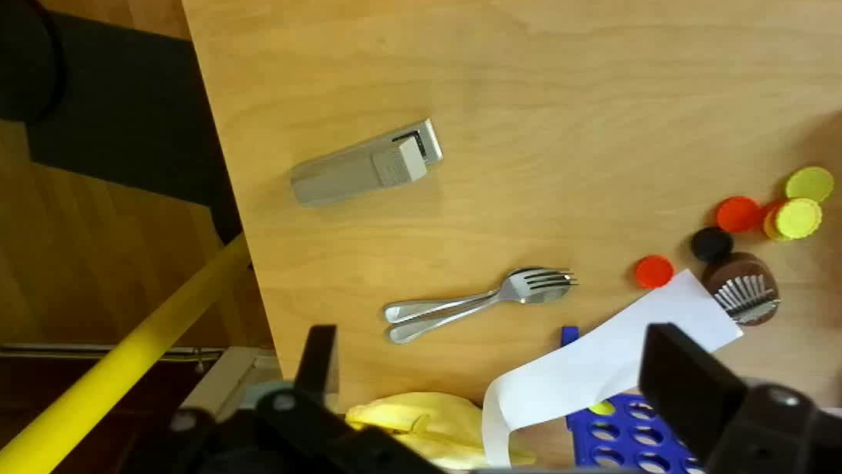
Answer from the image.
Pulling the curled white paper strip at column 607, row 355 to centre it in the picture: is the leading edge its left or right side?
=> Left
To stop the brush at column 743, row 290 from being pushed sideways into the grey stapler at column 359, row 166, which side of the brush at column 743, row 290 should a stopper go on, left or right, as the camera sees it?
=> Left
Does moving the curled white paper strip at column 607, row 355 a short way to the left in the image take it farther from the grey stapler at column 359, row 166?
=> No
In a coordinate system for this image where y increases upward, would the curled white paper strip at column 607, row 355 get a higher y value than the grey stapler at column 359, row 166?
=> No
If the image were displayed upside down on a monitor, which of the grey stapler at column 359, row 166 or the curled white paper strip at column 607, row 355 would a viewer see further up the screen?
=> The curled white paper strip
